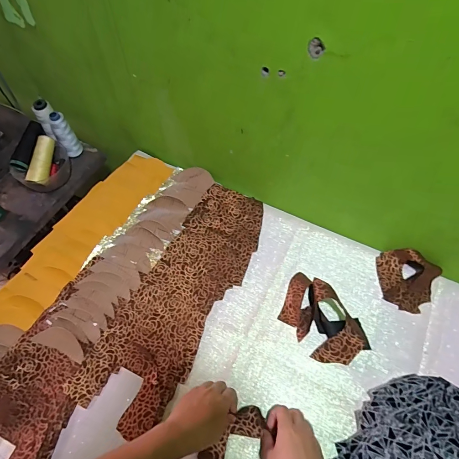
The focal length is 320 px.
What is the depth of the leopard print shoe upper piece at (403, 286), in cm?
55.1
